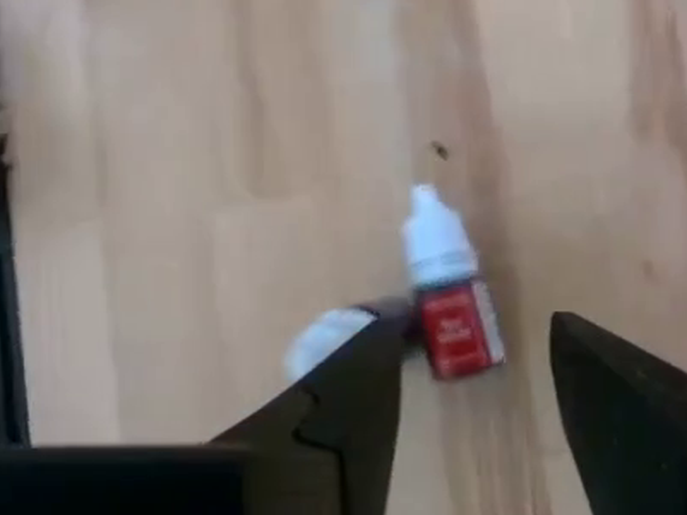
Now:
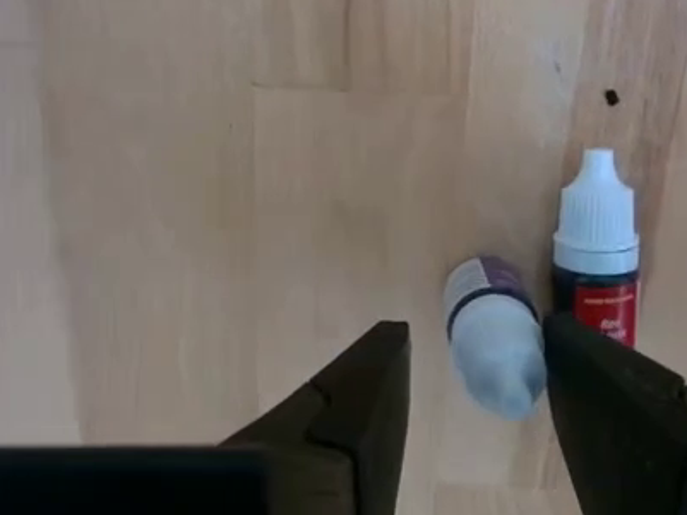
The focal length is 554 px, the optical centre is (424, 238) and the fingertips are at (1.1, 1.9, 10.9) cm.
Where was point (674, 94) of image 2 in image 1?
[488, 137]
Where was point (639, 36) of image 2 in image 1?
[448, 101]
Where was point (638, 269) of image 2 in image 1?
[479, 276]
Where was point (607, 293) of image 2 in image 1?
[449, 300]
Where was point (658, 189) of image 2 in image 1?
[500, 214]
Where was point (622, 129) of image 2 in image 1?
[457, 174]
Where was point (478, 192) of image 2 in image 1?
[360, 248]
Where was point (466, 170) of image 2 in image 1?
[349, 233]
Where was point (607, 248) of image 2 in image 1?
[442, 261]
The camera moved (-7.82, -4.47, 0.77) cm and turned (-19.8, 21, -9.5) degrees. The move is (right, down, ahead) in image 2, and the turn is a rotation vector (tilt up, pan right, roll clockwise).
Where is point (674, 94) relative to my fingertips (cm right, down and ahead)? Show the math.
Same point in image 1: (488, 137)
Lens distortion: small
With the camera's turn undone = (488, 137) rotated by (19.8, -21, 9.5) degrees = (312, -93)
Shift in x = 312 − 674 = -362 px
Pixels from centre = 312 − 424 = -112 px
Depth = (focal length × move right − pixels from centre × move ahead) ÷ shift = (554 × (-7.82) − (-112) × 0.77) ÷ (-362) = (-4332.28 − (-86.24)) ÷ (-362) = -4246.04 ÷ (-362) = 11.7 cm
Right of the camera = (x − centre x) × depth ÷ focal length = (674 − 424) × 11.7 ÷ 554 = 5.3 cm
Down from the camera = (y − centre y) × depth ÷ focal length = (94 − 238) × 11.7 ÷ 554 = -3.0 cm
From the fingertips = (right, down, depth) − fingertips = (5.3, -3.0, 11.7) − (1.1, 1.9, 10.9) = (4.2, -4.9, 0.8) cm
If I closed now, would that point be between the fingertips? no
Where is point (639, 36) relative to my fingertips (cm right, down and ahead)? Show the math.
Same point in image 1: (448, 101)
Lens distortion: small
With the camera's turn undone = (448, 101) rotated by (19.8, -21, 9.5) degrees = (270, -158)
Shift in x = 270 − 639 = -369 px
Pixels from centre = 270 − 424 = -154 px
Depth = (focal length × move right − pixels from centre × move ahead) ÷ shift = (554 × (-7.82) − (-154) × 0.77) ÷ (-369) = (-4332.28 − (-118.58)) ÷ (-369) = -4213.7 ÷ (-369) = 11.4 cm
Right of the camera = (x − centre x) × depth ÷ focal length = (639 − 424) × 11.4 ÷ 554 = 4.4 cm
Down from the camera = (y − centre y) × depth ÷ focal length = (36 − 238) × 11.4 ÷ 554 = -4.2 cm
From the fingertips = (right, down, depth) − fingertips = (4.4, -4.2, 11.4) − (1.1, 1.9, 10.9) = (3.3, -6.1, 0.5) cm
If I closed now, would that point be between the fingertips? no
